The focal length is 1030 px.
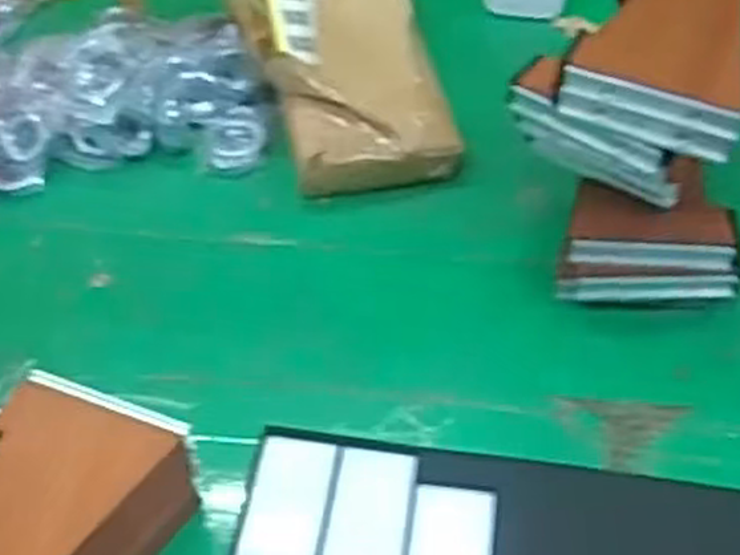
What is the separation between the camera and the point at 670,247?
530 mm

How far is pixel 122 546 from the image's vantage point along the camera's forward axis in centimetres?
42.8

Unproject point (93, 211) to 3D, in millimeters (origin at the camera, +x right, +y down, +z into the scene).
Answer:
(-164, -39, 606)

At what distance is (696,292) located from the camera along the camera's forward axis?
0.54m

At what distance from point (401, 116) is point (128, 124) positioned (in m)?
0.17

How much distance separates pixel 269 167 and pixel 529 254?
0.17 m

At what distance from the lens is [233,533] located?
46.8cm

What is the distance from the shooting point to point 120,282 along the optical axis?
577 mm

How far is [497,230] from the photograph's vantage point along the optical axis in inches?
23.63

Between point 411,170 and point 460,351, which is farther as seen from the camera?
point 411,170

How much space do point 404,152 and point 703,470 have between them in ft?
0.78

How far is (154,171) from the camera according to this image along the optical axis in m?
0.63

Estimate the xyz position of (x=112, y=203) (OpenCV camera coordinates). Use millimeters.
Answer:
(-154, -44, 611)

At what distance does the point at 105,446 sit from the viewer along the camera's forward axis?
430mm

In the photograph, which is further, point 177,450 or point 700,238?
point 700,238

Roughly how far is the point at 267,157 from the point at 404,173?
0.09 meters

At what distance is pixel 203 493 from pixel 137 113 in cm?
25.2

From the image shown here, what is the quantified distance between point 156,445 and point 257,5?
37.3 centimetres

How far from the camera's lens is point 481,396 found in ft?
1.70

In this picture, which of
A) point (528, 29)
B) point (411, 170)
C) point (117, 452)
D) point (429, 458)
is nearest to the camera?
point (117, 452)

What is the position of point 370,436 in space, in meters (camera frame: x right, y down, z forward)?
(0.000, 0.077, 0.502)

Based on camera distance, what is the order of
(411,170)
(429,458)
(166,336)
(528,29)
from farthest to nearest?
(528,29), (411,170), (166,336), (429,458)

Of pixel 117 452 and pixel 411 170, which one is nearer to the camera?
pixel 117 452
